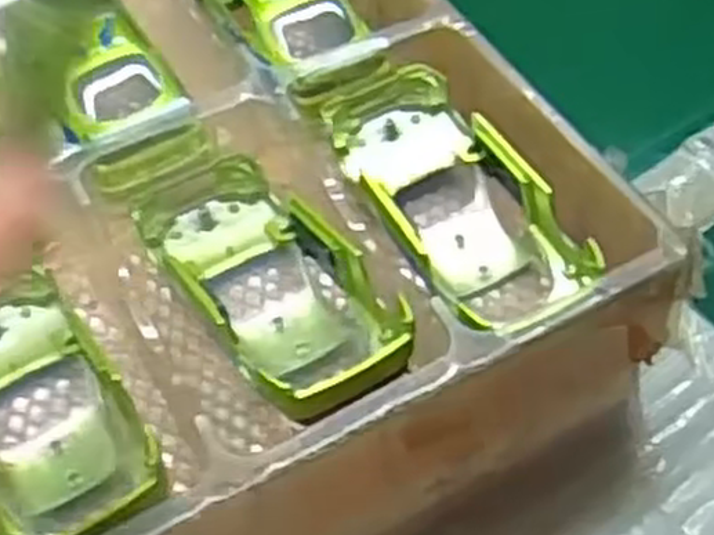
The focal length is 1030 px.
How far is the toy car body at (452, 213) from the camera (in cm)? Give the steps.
Opposite edges: (351, 66), (556, 315)
Physical span ≈ 12.1 cm
Apparent span = √((556 - 351)² + (315 - 66)²) = 323 px
Depth = focal length · physical span / apparent span = 1030 · 12.1 / 323 = 38.6 cm
